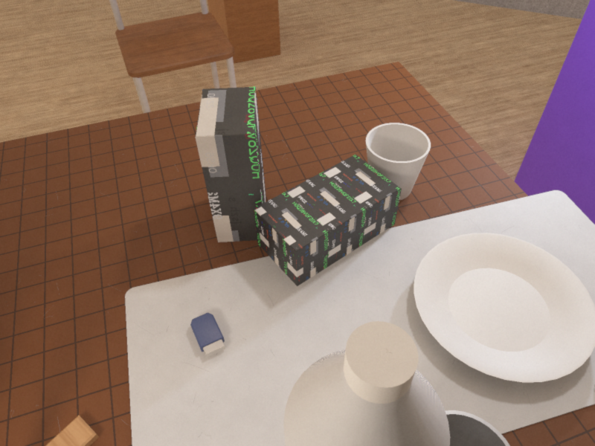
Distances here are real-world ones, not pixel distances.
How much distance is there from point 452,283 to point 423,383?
374 millimetres

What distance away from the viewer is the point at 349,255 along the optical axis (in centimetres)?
63.3

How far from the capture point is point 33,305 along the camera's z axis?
1.943 ft

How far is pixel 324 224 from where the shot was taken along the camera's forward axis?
0.58 meters

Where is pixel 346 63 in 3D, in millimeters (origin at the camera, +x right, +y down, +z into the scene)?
(280, -918, 2788)

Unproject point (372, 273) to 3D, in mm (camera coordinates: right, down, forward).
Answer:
(96, 64, 613)

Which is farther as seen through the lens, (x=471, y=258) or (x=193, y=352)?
(x=471, y=258)

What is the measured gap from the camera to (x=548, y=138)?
5.514 ft

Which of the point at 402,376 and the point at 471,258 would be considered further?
the point at 471,258

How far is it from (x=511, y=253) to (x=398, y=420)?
0.46 metres

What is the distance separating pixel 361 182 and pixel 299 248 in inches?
5.35

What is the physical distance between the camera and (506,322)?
55.7cm

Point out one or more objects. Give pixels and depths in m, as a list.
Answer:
- plug [207, 334]: 0.545 m
- box [326, 218]: 0.584 m
- cup [398, 149]: 0.712 m
- plate [506, 307]: 0.571 m

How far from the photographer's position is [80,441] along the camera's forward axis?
47.1 cm

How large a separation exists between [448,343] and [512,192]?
29.8 cm

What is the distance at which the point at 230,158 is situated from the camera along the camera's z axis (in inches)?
21.62

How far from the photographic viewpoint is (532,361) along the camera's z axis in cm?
51.7

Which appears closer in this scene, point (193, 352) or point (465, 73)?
point (193, 352)
